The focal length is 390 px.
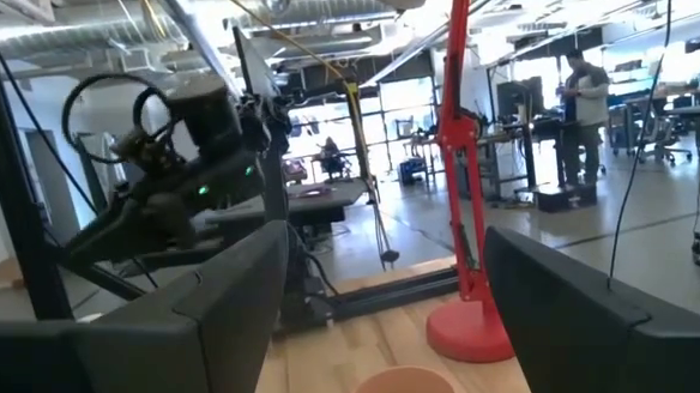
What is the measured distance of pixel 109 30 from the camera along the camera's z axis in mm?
3896

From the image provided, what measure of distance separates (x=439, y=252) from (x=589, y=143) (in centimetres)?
223.4

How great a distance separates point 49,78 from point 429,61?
4.77 metres

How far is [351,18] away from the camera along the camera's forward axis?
4417mm

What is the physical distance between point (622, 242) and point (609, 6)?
3.65 meters

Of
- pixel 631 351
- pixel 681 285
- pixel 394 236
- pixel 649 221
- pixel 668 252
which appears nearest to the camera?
pixel 631 351

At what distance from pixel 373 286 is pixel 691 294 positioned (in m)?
2.23

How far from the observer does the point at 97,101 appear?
192.67 inches

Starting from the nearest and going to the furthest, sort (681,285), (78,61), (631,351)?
1. (631,351)
2. (681,285)
3. (78,61)

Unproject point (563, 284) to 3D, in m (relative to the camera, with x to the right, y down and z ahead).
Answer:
(0.040, 0.016, 0.071)

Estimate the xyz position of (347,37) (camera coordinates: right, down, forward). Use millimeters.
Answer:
(-37, -2096, 5128)

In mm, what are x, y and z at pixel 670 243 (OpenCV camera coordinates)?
(2278, 336, 2699)

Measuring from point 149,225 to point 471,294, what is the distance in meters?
0.42

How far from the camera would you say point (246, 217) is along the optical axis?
1.18 metres

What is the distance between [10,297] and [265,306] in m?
5.25

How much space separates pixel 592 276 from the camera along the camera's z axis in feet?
0.24

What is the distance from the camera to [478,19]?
5169mm

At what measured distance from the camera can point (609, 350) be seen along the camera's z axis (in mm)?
61

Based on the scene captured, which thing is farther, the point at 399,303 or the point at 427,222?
the point at 427,222

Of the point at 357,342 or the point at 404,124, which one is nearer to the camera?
the point at 357,342

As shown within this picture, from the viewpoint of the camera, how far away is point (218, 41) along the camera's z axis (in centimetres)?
446.3

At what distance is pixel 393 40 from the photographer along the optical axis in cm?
526.3

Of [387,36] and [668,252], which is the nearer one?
[668,252]
